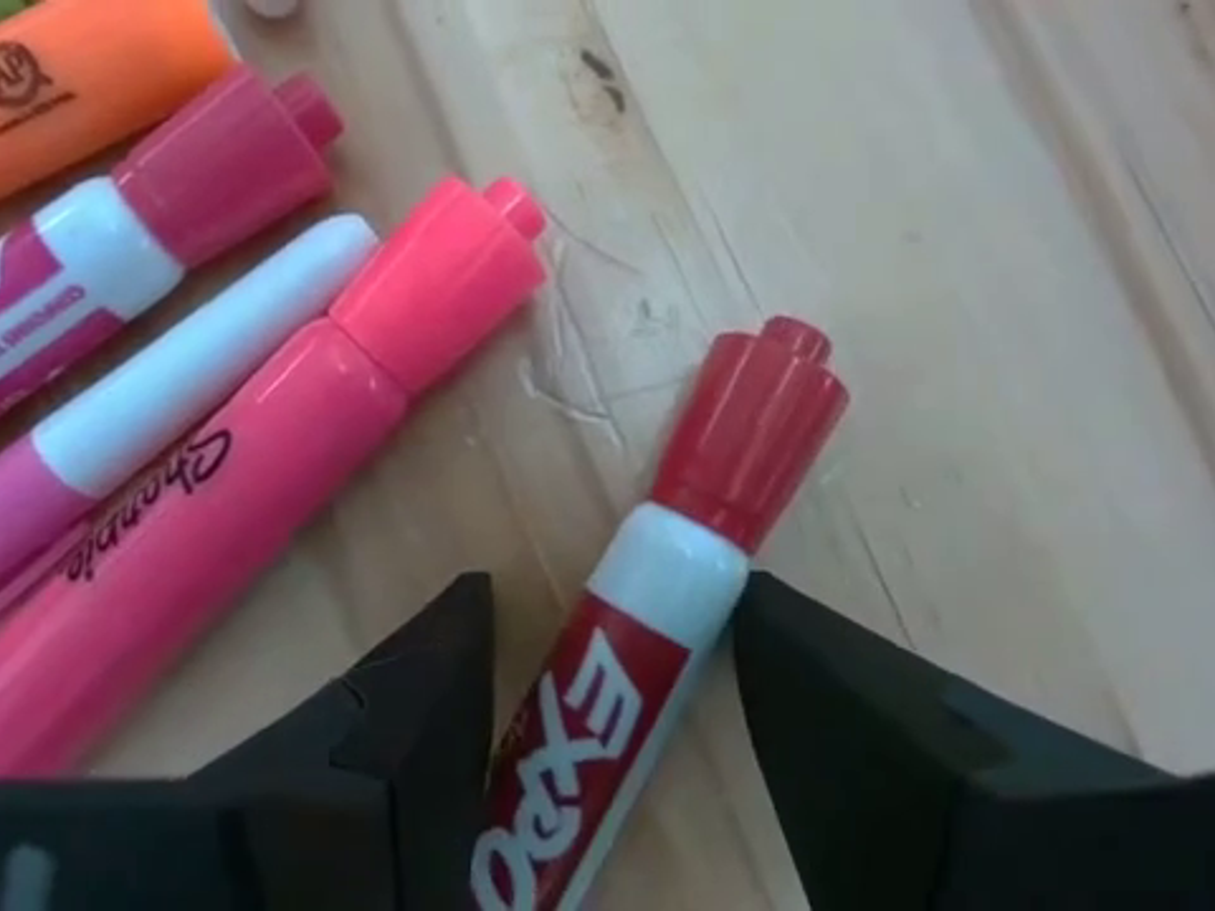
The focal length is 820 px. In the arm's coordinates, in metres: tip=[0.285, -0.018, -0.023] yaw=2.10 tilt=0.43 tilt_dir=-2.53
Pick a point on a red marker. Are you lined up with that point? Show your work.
Red marker: pixel (664, 608)
Spot straight below the gripper: (614, 598)
Gap right in the picture ~ 0.004 m
Gap up in the picture ~ 0.000 m
Picture right, in the arm's axes = (cos(yaw), sin(yaw)) = (cos(2.10), sin(2.10)) = (-0.505, 0.863)
Picture up, in the arm's axes = (-sin(yaw), cos(yaw)) = (-0.863, -0.505)
Move = gap right * picture right + gap up * picture up = 0.004 * (-0.505, 0.863) + 0.000 * (-0.863, -0.505) = (-0.002, 0.003) m
New position = tip + move = (0.285, -0.018) + (-0.002, 0.003) = (0.283, -0.015) m
Distance to move = sqrt((-0.002)**2 + 0.003**2) = 0.004 m
Lined up (within 0.02 m)? 0.004 < 0.02, so yes
